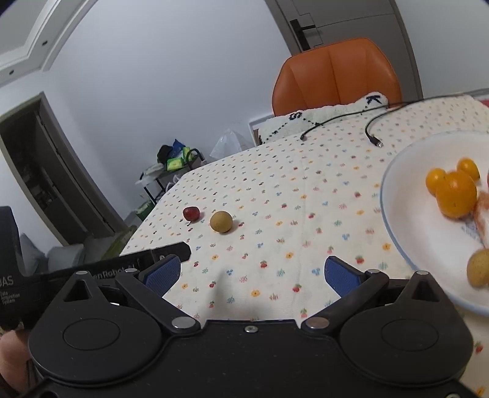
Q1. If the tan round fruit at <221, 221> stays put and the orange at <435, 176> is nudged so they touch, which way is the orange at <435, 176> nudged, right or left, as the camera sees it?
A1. left

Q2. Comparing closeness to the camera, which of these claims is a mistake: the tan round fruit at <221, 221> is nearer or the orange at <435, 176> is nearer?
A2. the tan round fruit is nearer

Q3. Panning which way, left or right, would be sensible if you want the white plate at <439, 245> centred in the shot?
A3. right

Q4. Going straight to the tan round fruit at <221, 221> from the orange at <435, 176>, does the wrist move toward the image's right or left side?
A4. left

